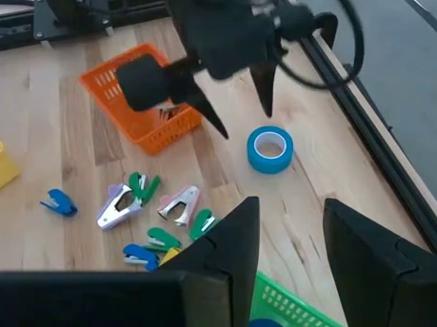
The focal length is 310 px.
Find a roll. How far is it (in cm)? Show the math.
Position in the image: (270, 148)
Opposite edges: (270, 126), (270, 174)
Apparent size = 174 - 126 = 48 px
True size ≈ 6.6 cm
Distance = focal length * true size / apparent size = 310 * 6.6 / 48 = 42.6 cm
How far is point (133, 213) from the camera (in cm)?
37.3
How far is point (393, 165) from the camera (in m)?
0.402
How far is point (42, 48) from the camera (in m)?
0.533
